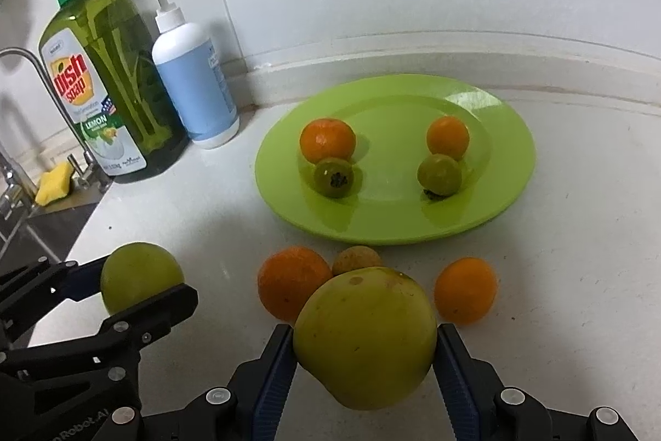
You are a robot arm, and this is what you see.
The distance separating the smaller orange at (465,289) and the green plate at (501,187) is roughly 8.7 cm.
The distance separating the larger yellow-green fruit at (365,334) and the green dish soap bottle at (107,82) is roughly 32.1 cm.
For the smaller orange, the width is 3.2 cm.
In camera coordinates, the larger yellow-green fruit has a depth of 9.6 cm.
